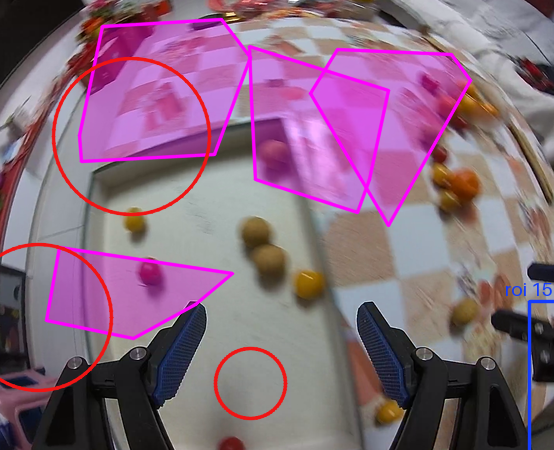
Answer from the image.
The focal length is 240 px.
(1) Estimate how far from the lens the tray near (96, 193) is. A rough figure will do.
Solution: 201 mm.
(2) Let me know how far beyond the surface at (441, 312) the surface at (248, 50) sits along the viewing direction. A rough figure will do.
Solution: 145 mm.
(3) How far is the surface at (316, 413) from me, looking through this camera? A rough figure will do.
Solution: 147 mm.
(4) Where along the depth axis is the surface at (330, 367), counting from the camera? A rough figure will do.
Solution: 161 mm.
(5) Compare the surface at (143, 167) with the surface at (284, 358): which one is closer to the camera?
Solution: The surface at (284, 358).
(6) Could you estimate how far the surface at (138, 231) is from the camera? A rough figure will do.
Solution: 205 mm.
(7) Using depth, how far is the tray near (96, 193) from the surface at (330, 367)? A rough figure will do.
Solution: 278 mm.
